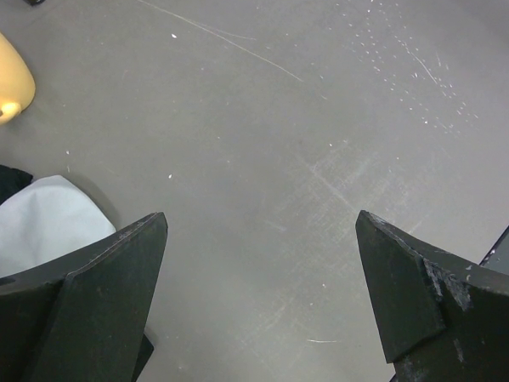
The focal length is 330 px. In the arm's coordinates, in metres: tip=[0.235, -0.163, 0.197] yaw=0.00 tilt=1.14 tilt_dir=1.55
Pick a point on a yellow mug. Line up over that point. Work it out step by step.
Yellow mug: pixel (8, 88)
Going straight down, the gripper lands at: (253, 247)
Error right in the image ≈ -0.225 m
Error up in the image ≈ 0.138 m
Image right, in the arm's axes = (cos(yaw), sin(yaw)) = (cos(0.00), sin(0.00)) = (1.000, 0.000)
Image up, in the arm's axes = (-sin(yaw), cos(yaw)) = (0.000, 1.000)
Move = error right * image right + error up * image up = -0.225 * (1.000, 0.000) + 0.138 * (0.000, 1.000) = (-0.225, 0.138) m
Goal = tip + move = (0.235, -0.163) + (-0.225, 0.138) = (0.010, -0.025) m
Length of the move = sqrt((-0.225)^2 + 0.138^2) = 0.264 m
Lined up before the move (within 0.02 m)? 0.264 >= 0.02, so no
